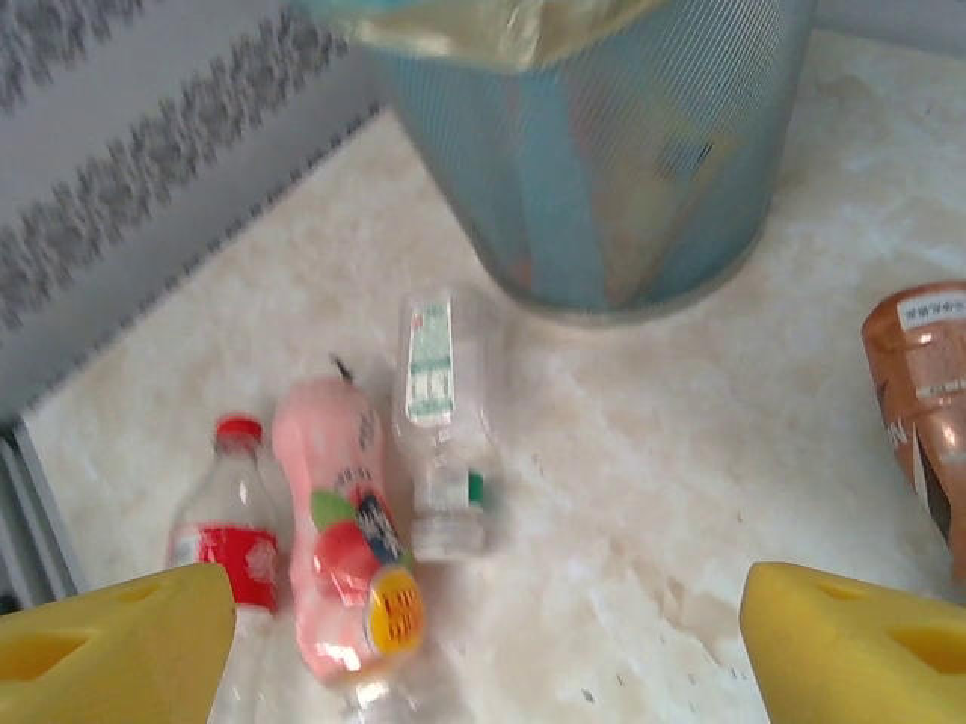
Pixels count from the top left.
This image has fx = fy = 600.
> In the left-right direction, how far is the brown bottle seen at (924, 409) from the fingers?
The lateral move that lines the hand up with the brown bottle seen at (924, 409) is 8.0 in right.
> In the left-right direction, how far is the pink bottle seen at (340, 545) from the fingers?
The lateral move that lines the hand up with the pink bottle seen at (340, 545) is 2.9 in left.
> In the left-right direction, how far is the red-labelled bottle seen at (234, 528) from the fingers?
The lateral move that lines the hand up with the red-labelled bottle seen at (234, 528) is 5.7 in left.
> how far is the pink bottle seen at (340, 545) in front of gripper along the direction its pointing
Looking down the gripper's axis, the fingertips are behind the pink bottle seen at (340, 545) by 6.5 in.
> how far forward must the claw go to be level with the red-labelled bottle seen at (234, 528)
In the pointing direction, the distance still to close between the jaws and the red-labelled bottle seen at (234, 528) is 7.9 in.
